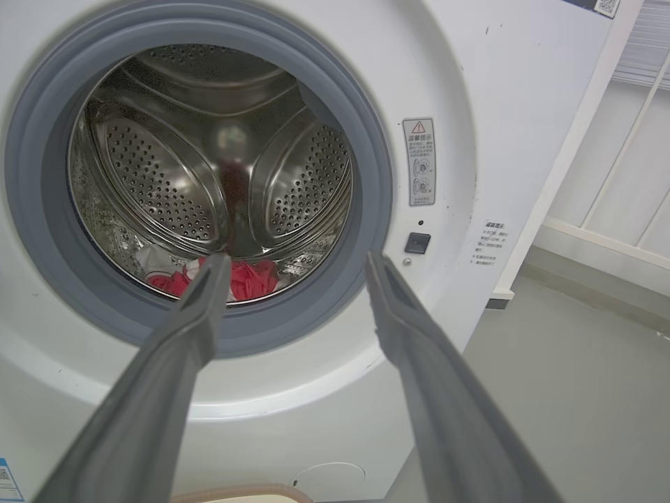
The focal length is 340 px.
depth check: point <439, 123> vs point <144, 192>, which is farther point <144, 192>
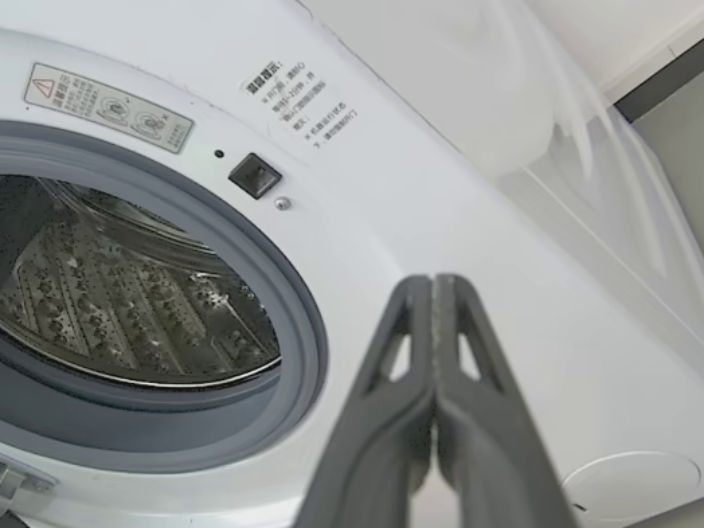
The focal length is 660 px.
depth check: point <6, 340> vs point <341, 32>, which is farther point <6, 340>
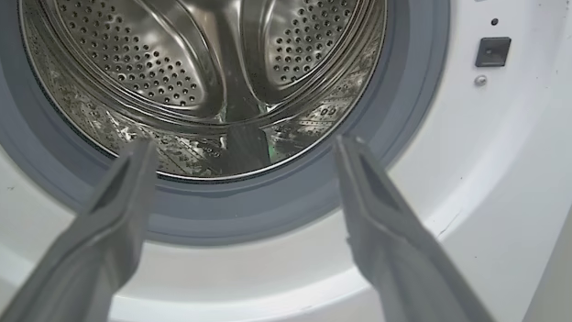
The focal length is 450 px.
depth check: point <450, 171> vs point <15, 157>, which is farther point <450, 171>
